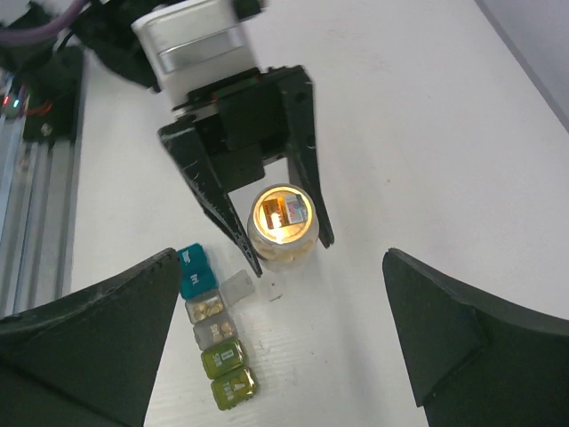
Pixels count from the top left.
1. Relative to the camera, is the spot at pixel (77,69) farther off than the spot at pixel (218,266)?
Yes
2. The spot at pixel (368,199) is how far from the camera? Give it in mm.
455 mm from the camera.
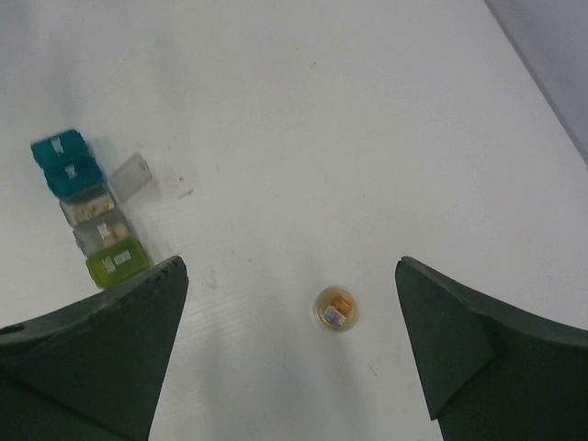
3. Relative to the camera, is the spot at pixel (279,54) farther off than the spot at pixel (420,16)?
No
4. The spot at pixel (98,270) is how far from the camera? Give it in mm.
271 mm from the camera.
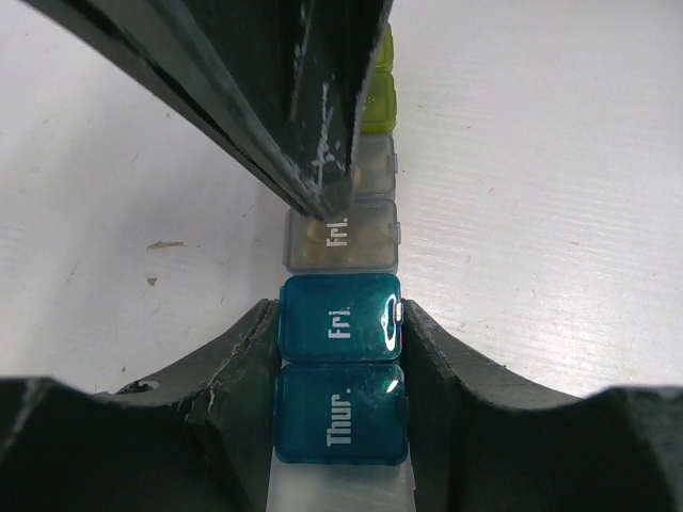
5. Relative to the camera, is the spot at pixel (584,143) farther off than the spot at pixel (340,17)?
Yes
6. The spot at pixel (314,288) is how far from the camera? Give it in mm.
136 mm from the camera.
